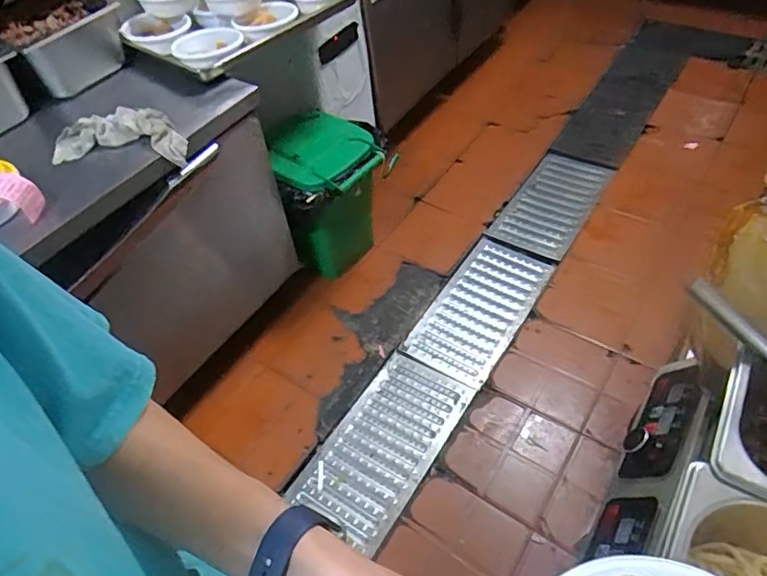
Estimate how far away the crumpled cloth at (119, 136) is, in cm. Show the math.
Edges: (56, 139), (188, 142)
Actual size ≈ 28.0 cm
Size in the image = √((188 - 56)² + (142 - 139)²) = 132 px
Focal length ≈ 540 px
Depth = focal length × actual size / size in the image = 540 × 28.0 / 132 = 114.5 cm
